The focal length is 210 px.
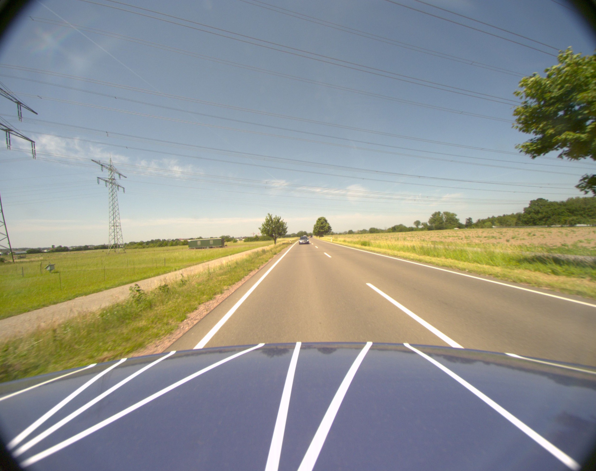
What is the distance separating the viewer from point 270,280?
8.07m

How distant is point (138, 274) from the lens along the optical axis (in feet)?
56.8

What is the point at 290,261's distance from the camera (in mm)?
13538

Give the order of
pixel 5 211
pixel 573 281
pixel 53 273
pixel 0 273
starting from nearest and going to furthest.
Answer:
1. pixel 573 281
2. pixel 53 273
3. pixel 0 273
4. pixel 5 211

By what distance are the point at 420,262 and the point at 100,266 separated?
3512 centimetres

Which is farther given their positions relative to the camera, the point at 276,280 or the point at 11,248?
the point at 11,248

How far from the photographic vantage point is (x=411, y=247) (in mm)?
18566

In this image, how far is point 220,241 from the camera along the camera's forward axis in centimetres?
7474

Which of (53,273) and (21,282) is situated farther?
(53,273)

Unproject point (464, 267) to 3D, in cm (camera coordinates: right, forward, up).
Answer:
(719, 908, -129)

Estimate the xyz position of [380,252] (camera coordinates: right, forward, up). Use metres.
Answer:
(6.59, 17.02, -1.20)

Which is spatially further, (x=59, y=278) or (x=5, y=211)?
(x=5, y=211)

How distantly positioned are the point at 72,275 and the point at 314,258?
2195cm

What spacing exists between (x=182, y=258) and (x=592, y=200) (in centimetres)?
3656

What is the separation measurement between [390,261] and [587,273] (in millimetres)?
6801

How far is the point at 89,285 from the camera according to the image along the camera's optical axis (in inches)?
540

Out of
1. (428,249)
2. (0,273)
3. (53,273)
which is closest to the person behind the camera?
(428,249)

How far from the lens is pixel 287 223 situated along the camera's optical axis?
44.3m

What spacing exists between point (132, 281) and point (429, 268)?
18.1m

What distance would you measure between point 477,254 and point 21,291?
1077 inches

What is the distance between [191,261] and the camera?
27.0 meters

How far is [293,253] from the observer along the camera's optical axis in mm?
19397

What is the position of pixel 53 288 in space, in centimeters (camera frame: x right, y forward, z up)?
(-1583, 1351, -324)
